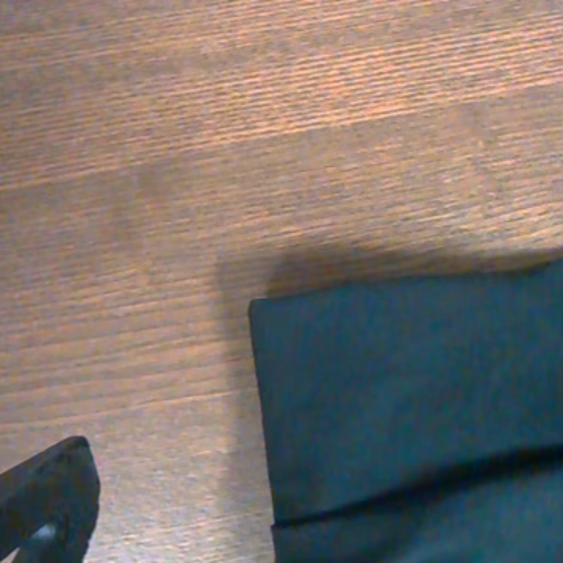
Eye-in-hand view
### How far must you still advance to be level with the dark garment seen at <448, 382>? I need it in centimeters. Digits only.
10.4

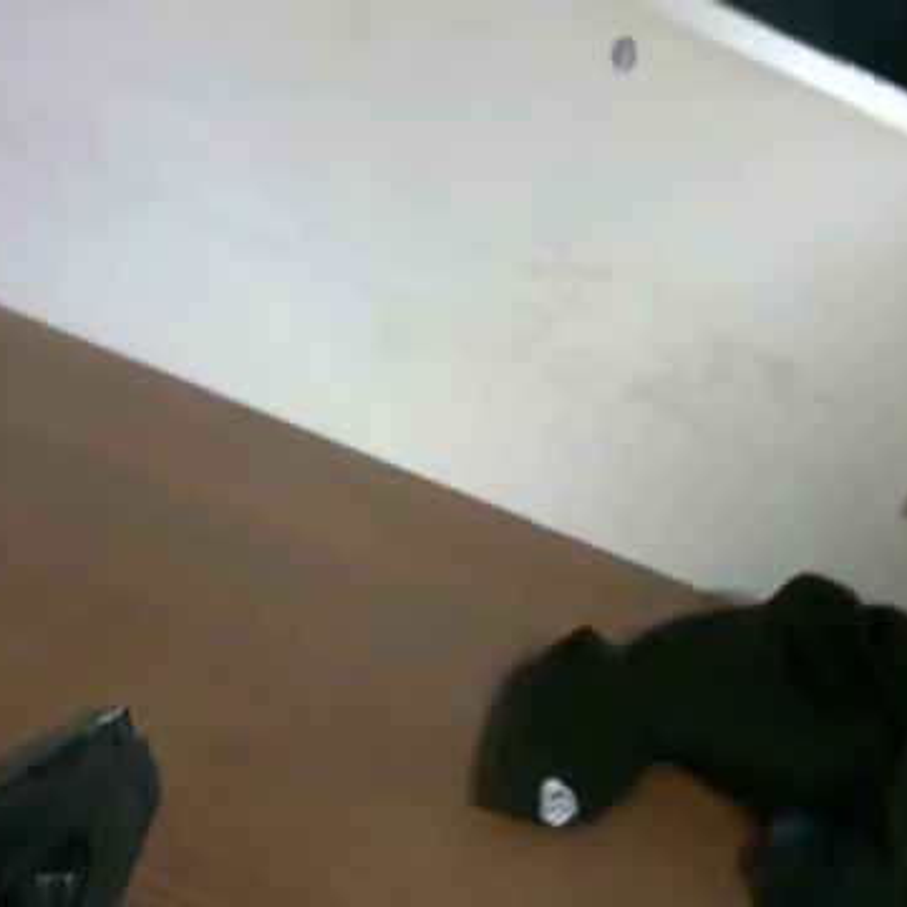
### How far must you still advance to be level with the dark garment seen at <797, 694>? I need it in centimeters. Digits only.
29.3

